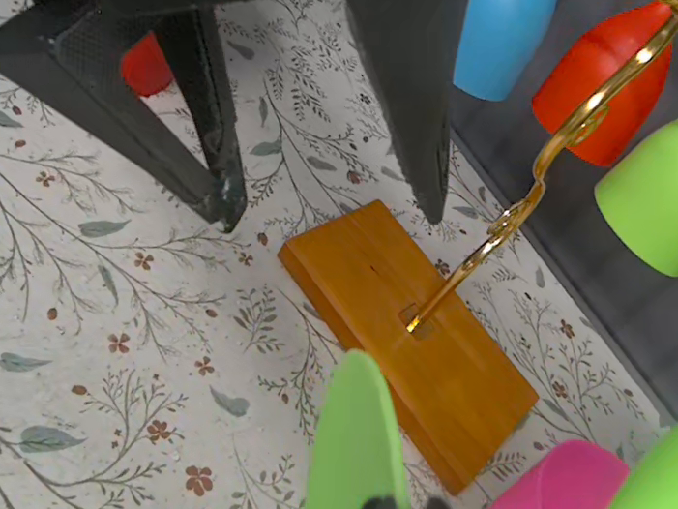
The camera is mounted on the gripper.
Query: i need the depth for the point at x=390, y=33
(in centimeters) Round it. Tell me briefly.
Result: Maybe 12 centimeters.
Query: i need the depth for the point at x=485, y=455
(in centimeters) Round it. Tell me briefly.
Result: Maybe 49 centimeters.
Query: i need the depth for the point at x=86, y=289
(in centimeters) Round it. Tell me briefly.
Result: Maybe 45 centimeters.
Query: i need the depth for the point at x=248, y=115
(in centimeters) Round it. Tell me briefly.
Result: Maybe 61 centimeters.
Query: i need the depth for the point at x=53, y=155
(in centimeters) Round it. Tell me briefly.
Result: Maybe 49 centimeters.
